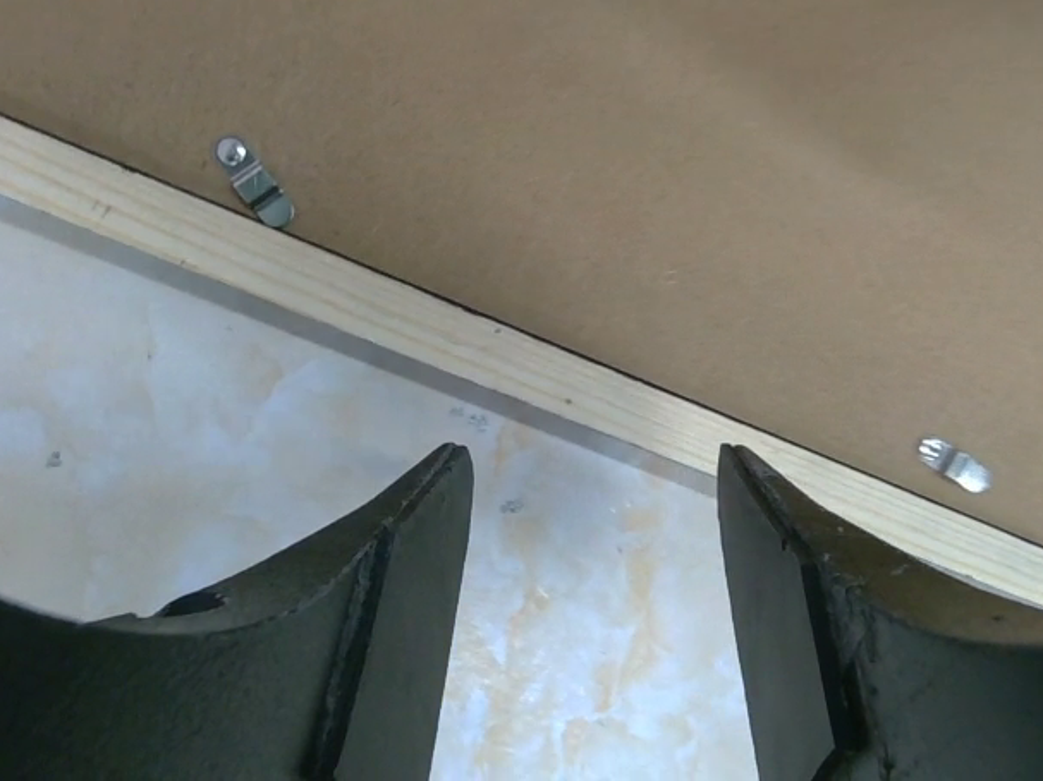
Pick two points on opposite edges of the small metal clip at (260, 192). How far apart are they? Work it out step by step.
True size: about 2.3 cm
Opposite edges: (220, 139), (284, 224)
Size in pixels = sqrt((284 - 220)^2 + (224 - 139)^2) = 106 px
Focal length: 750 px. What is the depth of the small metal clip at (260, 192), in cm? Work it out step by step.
Depth = focal length * true size / size in pixels = 750 * 2.3 / 106 = 16.3 cm
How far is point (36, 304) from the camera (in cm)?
16.9
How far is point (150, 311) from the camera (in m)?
0.174
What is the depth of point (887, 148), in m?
0.193
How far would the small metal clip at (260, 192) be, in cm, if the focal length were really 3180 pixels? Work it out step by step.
Depth = focal length * true size / size in pixels = 3180 * 2.3 / 106 = 69.0 cm
